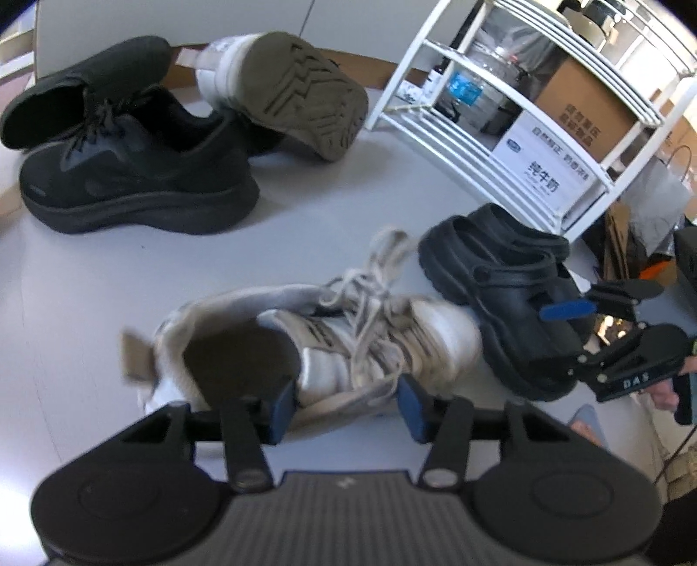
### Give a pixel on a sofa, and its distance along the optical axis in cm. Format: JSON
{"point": null, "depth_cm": null}

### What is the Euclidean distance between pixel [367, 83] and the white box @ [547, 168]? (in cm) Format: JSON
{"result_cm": 50.3}

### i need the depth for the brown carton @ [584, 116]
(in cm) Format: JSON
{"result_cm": 59.9}

